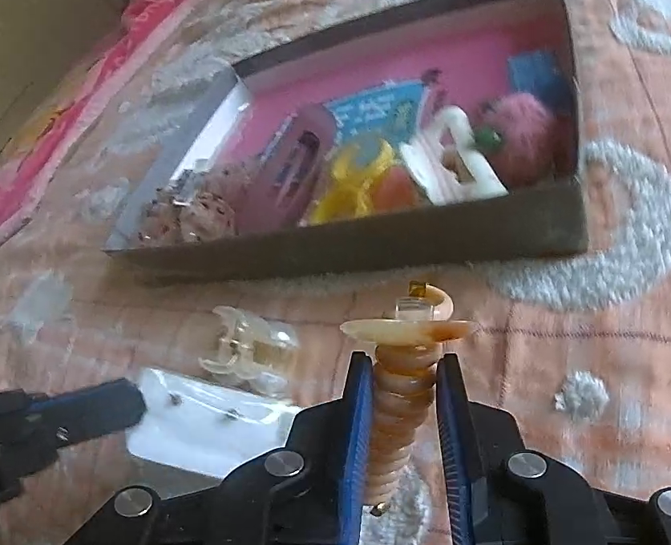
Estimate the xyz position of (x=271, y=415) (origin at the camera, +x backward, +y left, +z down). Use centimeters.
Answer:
(-21.0, 2.9, 6.3)

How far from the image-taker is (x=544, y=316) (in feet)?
0.582

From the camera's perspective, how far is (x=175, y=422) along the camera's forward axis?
20.0 centimetres

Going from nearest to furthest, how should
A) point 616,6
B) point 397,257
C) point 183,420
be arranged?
point 183,420, point 397,257, point 616,6

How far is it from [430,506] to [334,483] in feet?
0.338

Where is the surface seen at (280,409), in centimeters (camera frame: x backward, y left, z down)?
(-21.2, 2.5, 6.0)

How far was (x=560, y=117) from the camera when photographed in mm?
197

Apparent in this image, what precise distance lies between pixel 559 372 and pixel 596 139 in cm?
12.4

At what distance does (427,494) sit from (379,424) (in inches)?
2.38

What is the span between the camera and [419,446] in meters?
0.179

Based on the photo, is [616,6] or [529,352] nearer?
[529,352]

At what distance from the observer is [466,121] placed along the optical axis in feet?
0.747

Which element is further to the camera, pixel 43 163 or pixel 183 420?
pixel 43 163

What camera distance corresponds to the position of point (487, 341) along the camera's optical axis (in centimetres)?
18.6

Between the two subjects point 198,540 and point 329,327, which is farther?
point 329,327

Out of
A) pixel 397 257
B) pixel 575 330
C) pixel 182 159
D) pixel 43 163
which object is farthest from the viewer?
pixel 43 163

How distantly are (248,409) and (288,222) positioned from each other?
0.111 metres

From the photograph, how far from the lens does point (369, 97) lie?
330 mm

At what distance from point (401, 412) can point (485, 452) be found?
0.137 ft

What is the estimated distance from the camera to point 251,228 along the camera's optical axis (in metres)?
0.268

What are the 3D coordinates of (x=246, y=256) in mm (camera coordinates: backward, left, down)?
(-256, 47, -8)

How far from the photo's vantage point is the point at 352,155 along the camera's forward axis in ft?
0.886

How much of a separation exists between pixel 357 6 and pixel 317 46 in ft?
0.450
